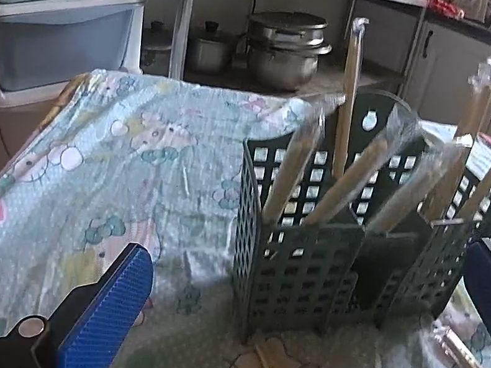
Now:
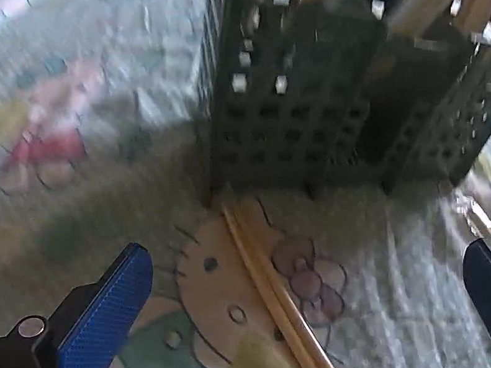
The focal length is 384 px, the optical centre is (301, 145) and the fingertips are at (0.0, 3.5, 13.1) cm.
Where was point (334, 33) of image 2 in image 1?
[328, 239]
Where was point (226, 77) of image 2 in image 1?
[256, 269]
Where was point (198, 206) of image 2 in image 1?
[238, 344]
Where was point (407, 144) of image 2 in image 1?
[390, 295]
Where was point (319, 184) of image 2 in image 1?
[325, 326]
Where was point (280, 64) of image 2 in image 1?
[291, 256]
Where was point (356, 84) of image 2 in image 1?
[346, 266]
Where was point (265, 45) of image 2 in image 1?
[281, 249]
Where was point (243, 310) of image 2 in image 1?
out of view
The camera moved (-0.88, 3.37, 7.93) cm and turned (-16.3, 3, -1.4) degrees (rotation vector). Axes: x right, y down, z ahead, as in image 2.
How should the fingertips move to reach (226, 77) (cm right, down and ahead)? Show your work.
Same point in image 1: (256, 269)
Lens distortion: too large to triangulate
Estimated depth ≈ 13.9 cm
Right of the camera = (x − centre x) × depth ÷ focal length = (226 − 301) × 13.9 ÷ 384 = -2.7 cm
Down from the camera = (y − centre y) × depth ÷ focal length = (77 − 145) × 13.9 ÷ 384 = -2.5 cm
Offset = (right, down, depth) − fingertips = (-2.7, -2.5, 13.9) − (0.0, 3.5, 13.1) = (-2.7, -6.0, 0.8) cm
Between the fingers? no
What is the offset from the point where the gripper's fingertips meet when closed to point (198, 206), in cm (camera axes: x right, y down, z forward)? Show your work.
Same point in image 1: (238, 344)
Lens distortion: too large to triangulate
Estimated depth ≈ 17.7 cm
Right of the camera ≈ -4.9 cm
Down from the camera ≈ 2.9 cm
Offset = (right, down, depth) − fingertips = (-4.9, 2.9, 17.7) − (0.0, 3.5, 13.1) = (-4.9, -0.6, 4.6) cm
Between the fingers? no
